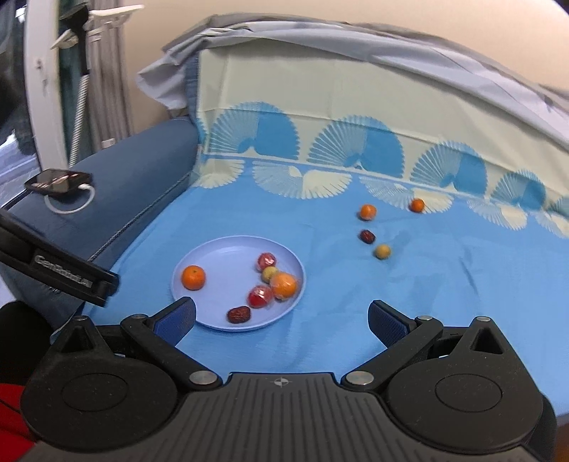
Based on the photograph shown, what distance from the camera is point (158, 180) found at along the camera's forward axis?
1.799ft

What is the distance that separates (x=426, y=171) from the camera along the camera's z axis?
671mm

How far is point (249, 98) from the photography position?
671mm

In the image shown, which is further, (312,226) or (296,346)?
(312,226)

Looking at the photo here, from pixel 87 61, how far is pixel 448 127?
111.5 cm

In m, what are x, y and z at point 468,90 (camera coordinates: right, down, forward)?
(0.526, -0.418, 0.526)

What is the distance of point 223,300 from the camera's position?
37.0 cm

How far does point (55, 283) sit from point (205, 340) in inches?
9.72

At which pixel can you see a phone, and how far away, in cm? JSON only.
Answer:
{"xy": [59, 181], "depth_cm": 33.0}

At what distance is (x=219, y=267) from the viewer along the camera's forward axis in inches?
16.61

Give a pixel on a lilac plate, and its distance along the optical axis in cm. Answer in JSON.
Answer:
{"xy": [213, 316], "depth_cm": 34.4}

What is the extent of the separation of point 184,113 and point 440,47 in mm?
855

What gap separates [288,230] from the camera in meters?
0.529

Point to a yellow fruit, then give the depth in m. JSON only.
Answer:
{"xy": [382, 251], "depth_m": 0.447}

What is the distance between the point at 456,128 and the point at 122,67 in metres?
1.256

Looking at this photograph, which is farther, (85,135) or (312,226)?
(85,135)

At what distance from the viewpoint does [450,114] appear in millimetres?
586

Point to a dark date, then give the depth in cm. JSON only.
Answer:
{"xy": [239, 314], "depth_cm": 33.1}

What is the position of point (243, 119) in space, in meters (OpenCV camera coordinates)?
(-0.108, -0.334, 0.690)

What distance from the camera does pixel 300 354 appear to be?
11.84 inches

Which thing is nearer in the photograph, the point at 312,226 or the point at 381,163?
the point at 312,226
